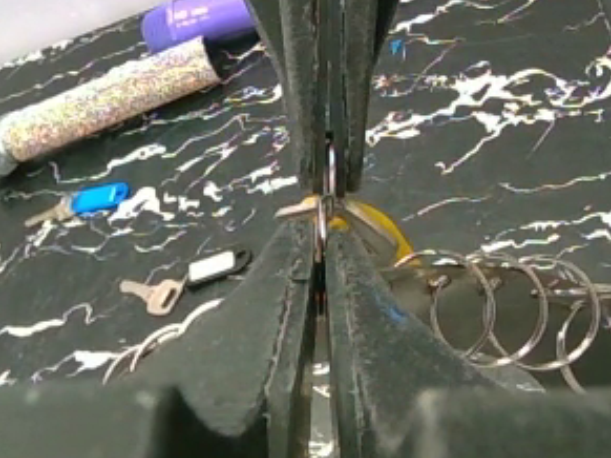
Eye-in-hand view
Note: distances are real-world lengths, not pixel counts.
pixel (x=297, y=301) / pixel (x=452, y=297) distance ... 345 mm
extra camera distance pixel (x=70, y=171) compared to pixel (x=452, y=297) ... 219 mm
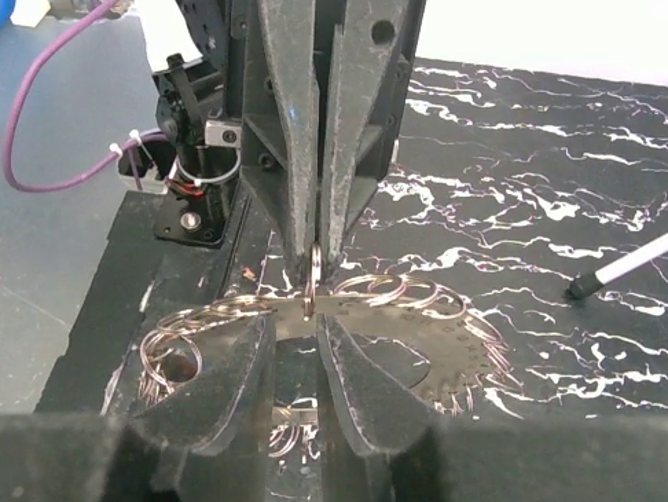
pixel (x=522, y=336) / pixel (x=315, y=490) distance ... 226 mm
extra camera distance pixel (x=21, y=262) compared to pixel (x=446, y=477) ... 459 mm
